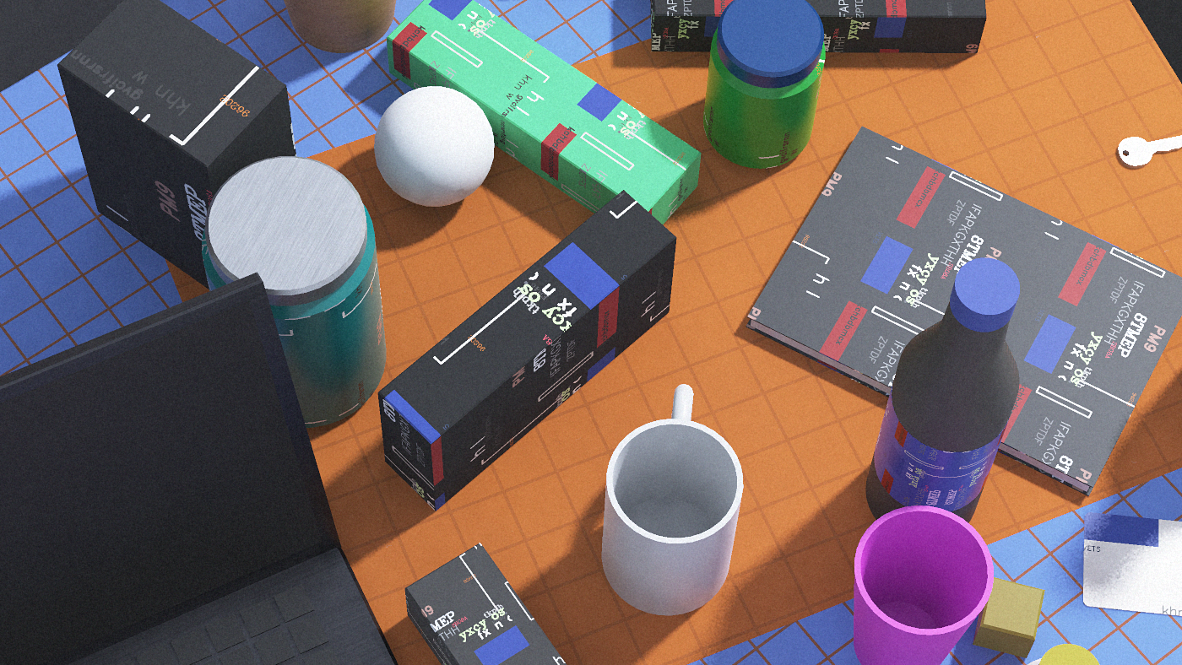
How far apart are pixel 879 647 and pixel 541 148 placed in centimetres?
34.8

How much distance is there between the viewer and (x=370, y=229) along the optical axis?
4.444ft

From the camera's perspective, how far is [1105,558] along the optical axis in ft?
4.67

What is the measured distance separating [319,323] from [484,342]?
89 mm

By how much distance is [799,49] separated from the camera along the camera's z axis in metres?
1.45

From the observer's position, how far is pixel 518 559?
4.648 feet

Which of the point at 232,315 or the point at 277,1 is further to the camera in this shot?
the point at 277,1

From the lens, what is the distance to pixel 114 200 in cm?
147.6

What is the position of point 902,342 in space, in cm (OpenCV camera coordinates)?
(17.0, 0.5, 146.8)

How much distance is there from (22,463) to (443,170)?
0.31 meters

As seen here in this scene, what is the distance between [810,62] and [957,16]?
0.13 metres

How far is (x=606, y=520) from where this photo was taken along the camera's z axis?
53.49 inches

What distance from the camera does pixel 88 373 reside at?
49.50 inches

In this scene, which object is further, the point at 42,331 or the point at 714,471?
the point at 42,331

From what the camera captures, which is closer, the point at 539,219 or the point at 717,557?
the point at 717,557

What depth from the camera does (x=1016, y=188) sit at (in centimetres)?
152.9

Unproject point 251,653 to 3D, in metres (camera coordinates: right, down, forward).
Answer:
(-0.174, 0.164, 1.375)

